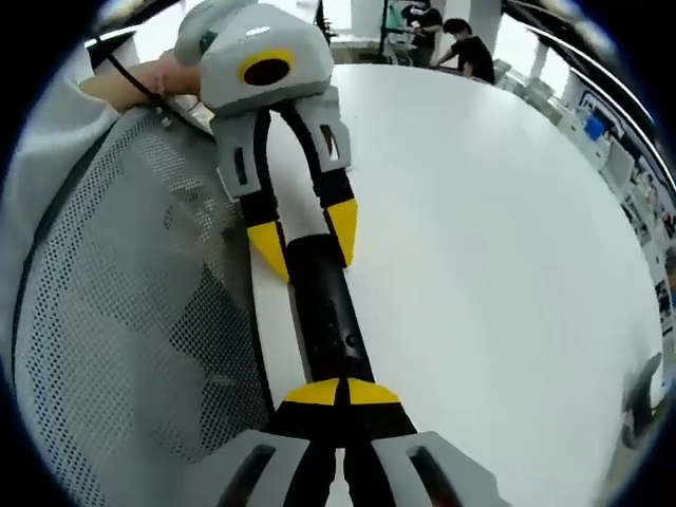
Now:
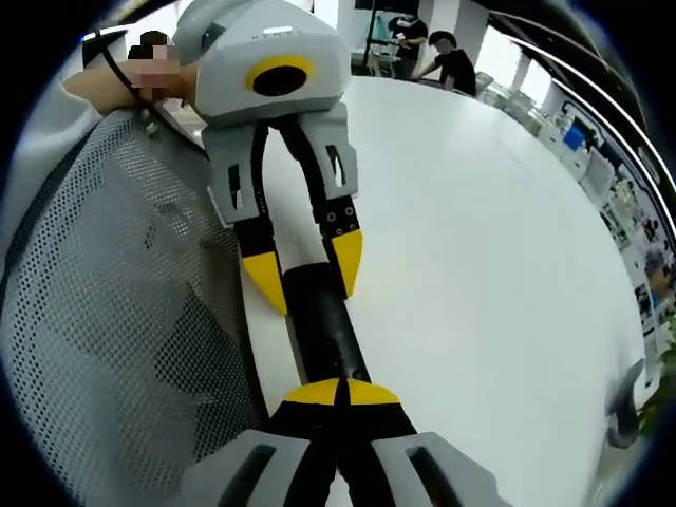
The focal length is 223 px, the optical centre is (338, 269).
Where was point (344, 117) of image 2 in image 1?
[336, 99]
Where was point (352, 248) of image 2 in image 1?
[347, 216]
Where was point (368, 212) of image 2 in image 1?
[372, 189]
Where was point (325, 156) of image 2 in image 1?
[320, 134]
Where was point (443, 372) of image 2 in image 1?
[441, 349]
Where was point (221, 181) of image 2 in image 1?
[227, 161]
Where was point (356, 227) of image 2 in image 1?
[350, 197]
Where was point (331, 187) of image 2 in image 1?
[325, 161]
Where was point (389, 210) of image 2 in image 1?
[394, 187]
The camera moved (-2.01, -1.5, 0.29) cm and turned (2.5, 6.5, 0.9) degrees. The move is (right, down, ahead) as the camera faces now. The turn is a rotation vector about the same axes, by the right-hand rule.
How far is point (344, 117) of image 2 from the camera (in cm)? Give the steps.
Same point in image 1: (336, 99)
Lens distortion: too large to triangulate
Estimated depth ≈ 11.1 cm
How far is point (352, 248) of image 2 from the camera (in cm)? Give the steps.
Same point in image 1: (347, 216)
Lens distortion: small
Without the rotation = (347, 216) rotated by (-2.5, -6.5, -0.9) degrees = (321, 226)
Shift in x = 321 - 352 = -31 px
Pixels from centre = 321 - 338 = -17 px
Depth = (focal length · move right - pixels from centre · move ahead) / shift = (223 · (-2.01) - (-17) · 0.29) / (-31) = (-448.23 - (-4.93)) / (-31) = -443.3 / (-31) = 14.3 cm
